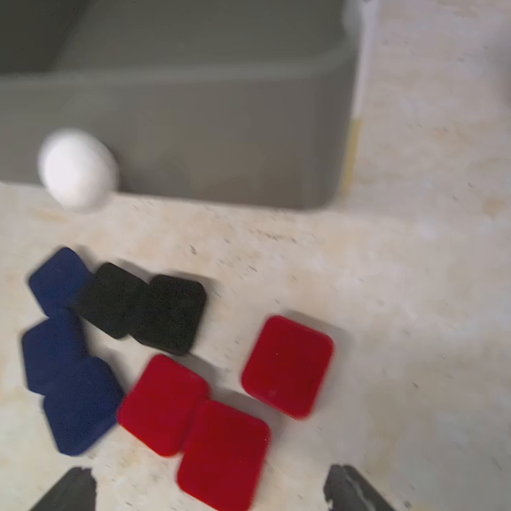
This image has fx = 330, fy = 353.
- Along the approach vector, what's the offset from the TCP to the red boxes at (162, 404)?
- It's 4.5 inches.
- Could you tell me how far to the left or right the red boxes at (162, 404) is from the fingers?
- About 1.4 inches left, I think.
